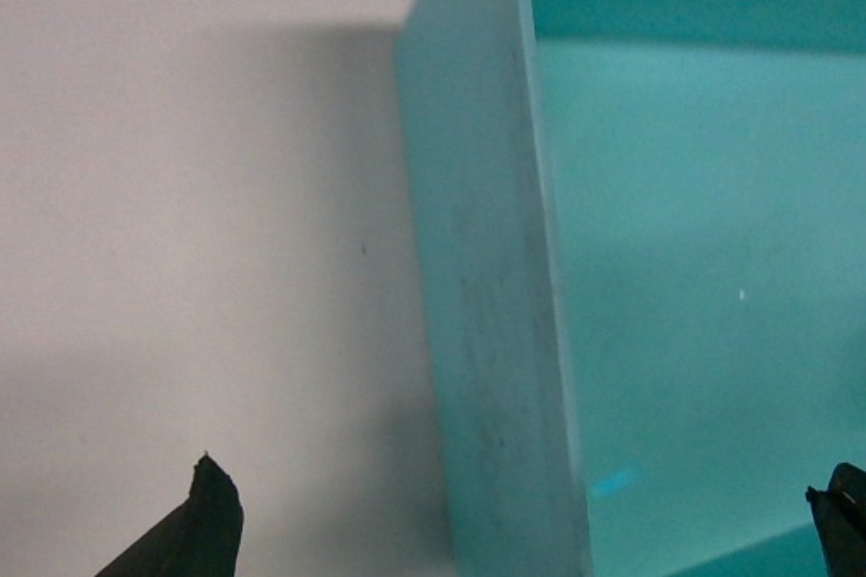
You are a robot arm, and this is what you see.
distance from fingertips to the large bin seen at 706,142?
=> 226 millimeters
